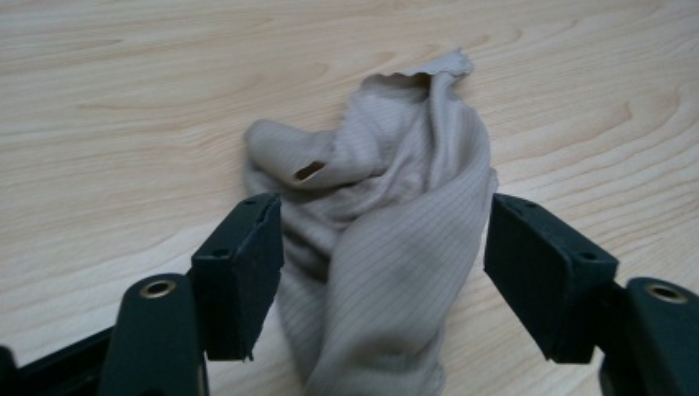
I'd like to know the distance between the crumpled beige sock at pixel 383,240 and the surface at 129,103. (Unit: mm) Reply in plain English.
The crumpled beige sock at pixel 383,240 and the surface at 129,103 sit about 168 mm from each other.

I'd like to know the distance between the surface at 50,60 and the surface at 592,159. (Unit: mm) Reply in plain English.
The surface at 50,60 and the surface at 592,159 sit about 323 mm from each other.

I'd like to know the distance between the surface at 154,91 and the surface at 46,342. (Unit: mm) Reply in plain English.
The surface at 154,91 and the surface at 46,342 sit about 136 mm from each other.

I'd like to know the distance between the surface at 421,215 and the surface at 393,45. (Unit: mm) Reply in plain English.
The surface at 421,215 and the surface at 393,45 sit about 174 mm from each other.

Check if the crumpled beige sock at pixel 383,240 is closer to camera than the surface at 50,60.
yes

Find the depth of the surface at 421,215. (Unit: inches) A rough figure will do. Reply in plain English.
From the viewpoint of this photo, the surface at 421,215 is 5 in away.

